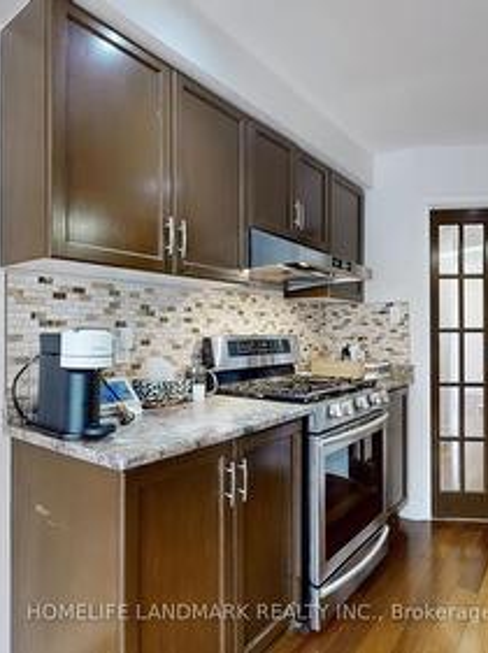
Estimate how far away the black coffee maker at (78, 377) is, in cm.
160.8
